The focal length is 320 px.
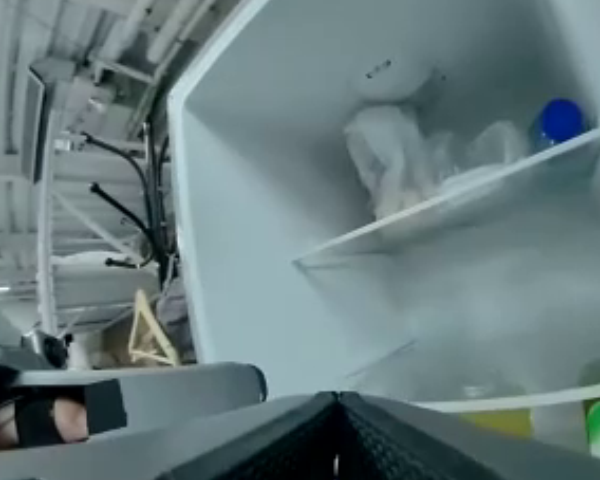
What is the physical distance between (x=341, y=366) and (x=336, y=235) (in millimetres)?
216

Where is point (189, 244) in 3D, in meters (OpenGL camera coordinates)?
(-0.130, -0.005, -0.370)

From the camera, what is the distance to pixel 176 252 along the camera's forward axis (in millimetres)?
785

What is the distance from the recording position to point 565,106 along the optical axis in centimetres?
23.6

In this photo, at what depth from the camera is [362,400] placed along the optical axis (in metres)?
0.097

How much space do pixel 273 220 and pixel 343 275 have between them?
6.16 inches

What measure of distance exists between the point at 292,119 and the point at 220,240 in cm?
21.7

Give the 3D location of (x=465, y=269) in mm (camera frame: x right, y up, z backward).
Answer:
(305, -57, -541)

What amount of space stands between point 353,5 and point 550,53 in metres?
0.239

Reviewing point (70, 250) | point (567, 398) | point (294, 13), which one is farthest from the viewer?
point (70, 250)

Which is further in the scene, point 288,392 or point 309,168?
point 309,168

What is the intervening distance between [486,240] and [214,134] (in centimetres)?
48.6

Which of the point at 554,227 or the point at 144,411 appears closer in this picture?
the point at 144,411

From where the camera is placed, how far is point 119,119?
1.879 metres

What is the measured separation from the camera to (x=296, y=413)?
0.298 feet

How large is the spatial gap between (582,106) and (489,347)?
427 mm

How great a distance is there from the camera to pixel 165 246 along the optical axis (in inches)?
30.48

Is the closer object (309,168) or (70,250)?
(309,168)

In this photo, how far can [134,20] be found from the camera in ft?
3.974

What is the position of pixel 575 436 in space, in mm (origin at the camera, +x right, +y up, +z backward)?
(380, -287, -314)

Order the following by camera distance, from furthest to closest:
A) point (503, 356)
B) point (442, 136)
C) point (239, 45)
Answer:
1. point (503, 356)
2. point (442, 136)
3. point (239, 45)

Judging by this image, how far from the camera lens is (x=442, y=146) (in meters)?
0.375

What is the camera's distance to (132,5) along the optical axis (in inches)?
50.78
